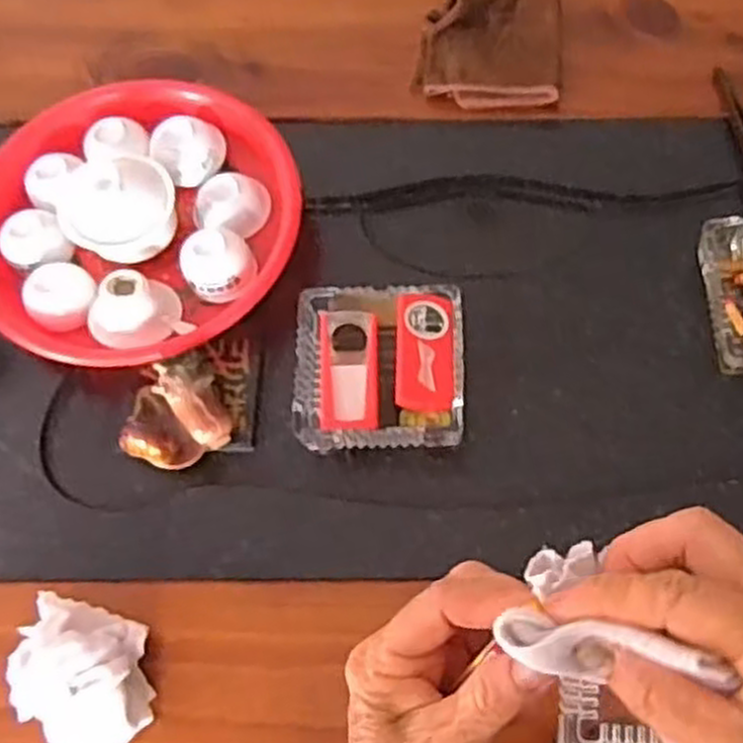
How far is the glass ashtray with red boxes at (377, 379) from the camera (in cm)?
60.2
